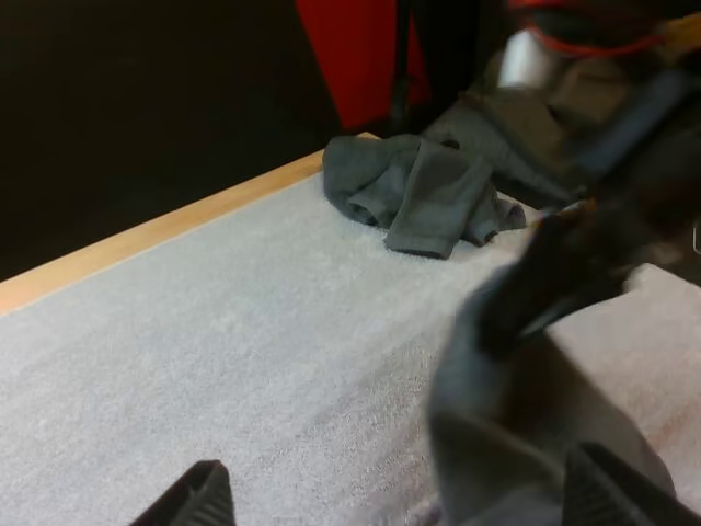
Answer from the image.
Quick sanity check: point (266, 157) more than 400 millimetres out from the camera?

yes

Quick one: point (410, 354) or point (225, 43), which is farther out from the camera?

point (225, 43)

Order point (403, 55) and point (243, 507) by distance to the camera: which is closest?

point (243, 507)

